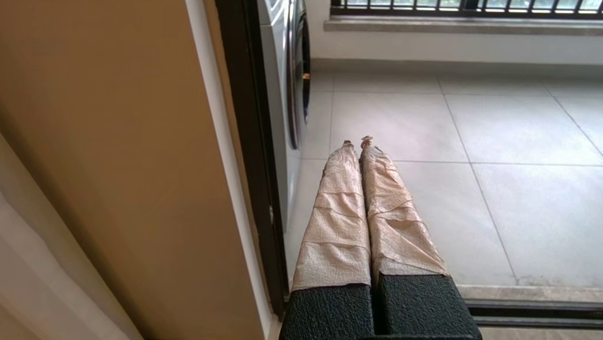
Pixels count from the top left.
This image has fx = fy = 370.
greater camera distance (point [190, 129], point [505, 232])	point [505, 232]
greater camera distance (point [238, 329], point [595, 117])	point [595, 117]
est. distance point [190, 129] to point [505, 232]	121 cm
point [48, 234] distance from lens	58 cm
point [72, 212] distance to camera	66 cm
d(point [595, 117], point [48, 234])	218 cm
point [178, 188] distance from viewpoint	61 cm
